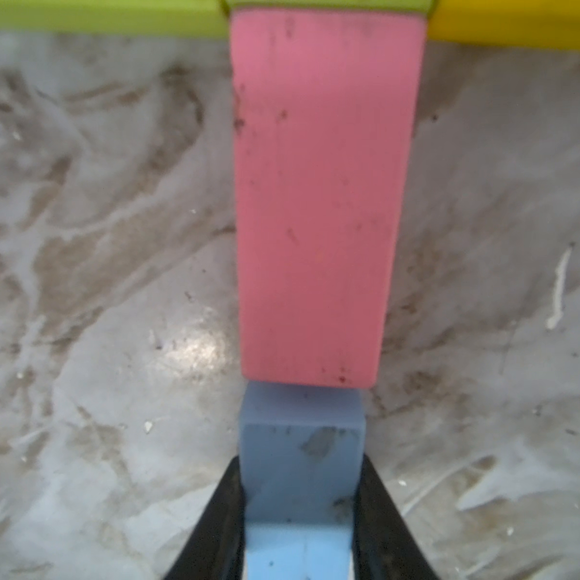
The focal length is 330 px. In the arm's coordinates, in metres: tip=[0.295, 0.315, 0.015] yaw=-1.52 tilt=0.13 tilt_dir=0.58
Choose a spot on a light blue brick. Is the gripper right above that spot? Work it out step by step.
Light blue brick: at (302, 452)
Going straight down, the gripper lands at: (302, 472)
Error right in the picture ≈ 0.001 m
Error up in the picture ≈ 0.022 m
Picture right, in the arm's axes = (cos(yaw), sin(yaw)) = (cos(-1.52), sin(-1.52)) = (0.051, -0.999)
Picture up, in the arm's axes = (-sin(yaw), cos(yaw)) = (0.999, 0.051)
Move = error right × picture right + error up × picture up = 0.001 × (0.051, -0.999) + 0.022 × (0.999, 0.051) = (0.022, 0.000) m
Goal = tip + move = (0.295, 0.315) + (0.022, 0.000) = (0.317, 0.315) m
Distance to move = √(0.022² + 0.000²) = 0.022 m
Lined up (within 0.02 m)? 0.022 ≥ 0.02, so no
